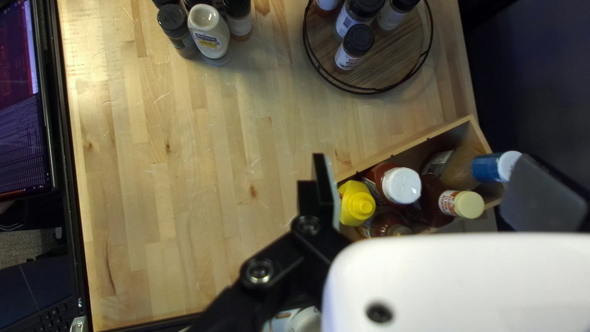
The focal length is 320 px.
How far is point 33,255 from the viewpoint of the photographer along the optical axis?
1443mm

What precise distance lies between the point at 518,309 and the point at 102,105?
2.148ft

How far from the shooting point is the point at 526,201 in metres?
0.142

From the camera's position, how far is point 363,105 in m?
0.623

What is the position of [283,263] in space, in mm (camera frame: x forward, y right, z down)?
(106, -2, 34)

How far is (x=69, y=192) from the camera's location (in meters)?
0.567

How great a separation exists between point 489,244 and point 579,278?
1.9 centimetres

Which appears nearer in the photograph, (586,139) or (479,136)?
(479,136)

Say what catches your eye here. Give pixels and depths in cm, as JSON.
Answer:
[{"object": "blue-and-yellow label", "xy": [209, 42], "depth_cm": 51.1}]

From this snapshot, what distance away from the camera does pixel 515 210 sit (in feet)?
0.493

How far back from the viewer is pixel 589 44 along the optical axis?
583 millimetres

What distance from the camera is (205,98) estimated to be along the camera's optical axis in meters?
0.598

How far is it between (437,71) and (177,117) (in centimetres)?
51.2

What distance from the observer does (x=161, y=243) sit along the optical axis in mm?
576

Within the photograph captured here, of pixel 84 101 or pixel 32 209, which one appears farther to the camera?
pixel 32 209

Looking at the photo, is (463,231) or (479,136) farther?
(463,231)

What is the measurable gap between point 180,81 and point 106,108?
141 mm

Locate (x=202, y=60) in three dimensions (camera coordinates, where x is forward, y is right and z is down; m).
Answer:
(0.601, -0.161, -0.188)
